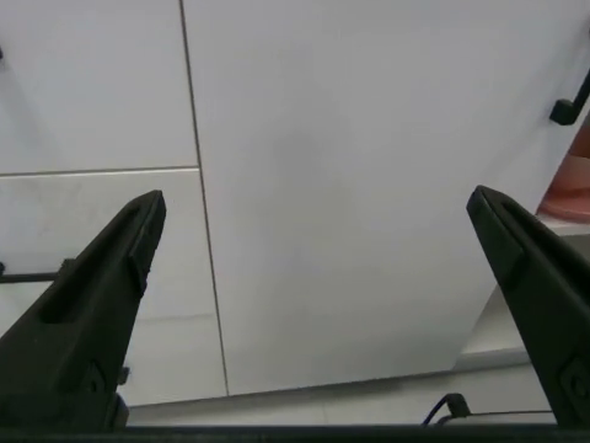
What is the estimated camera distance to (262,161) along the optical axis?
0.373 meters

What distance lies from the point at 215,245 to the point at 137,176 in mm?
109

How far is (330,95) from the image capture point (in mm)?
345

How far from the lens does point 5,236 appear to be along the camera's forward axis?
385mm

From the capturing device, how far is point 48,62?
0.297 m

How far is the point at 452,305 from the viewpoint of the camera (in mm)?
575

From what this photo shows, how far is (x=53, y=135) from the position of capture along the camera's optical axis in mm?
332

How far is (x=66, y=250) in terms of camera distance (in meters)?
0.403

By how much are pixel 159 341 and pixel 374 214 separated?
313 mm

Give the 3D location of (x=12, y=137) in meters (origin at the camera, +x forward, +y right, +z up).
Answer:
(0.328, -0.231, 0.069)

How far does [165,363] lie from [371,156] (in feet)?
1.272

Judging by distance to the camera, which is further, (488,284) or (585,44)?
(488,284)

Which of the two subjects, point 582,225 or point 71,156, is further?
point 582,225

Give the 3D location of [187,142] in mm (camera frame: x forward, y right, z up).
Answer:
(349, -93, 68)

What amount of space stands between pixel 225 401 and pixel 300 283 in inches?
14.64

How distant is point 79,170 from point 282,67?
0.197 m

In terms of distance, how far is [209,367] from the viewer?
1.854 feet

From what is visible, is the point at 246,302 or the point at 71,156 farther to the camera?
the point at 246,302

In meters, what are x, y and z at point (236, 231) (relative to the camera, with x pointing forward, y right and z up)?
(0.419, -0.060, -0.011)

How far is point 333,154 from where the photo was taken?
15.03 inches

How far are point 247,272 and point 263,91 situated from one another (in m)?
0.209
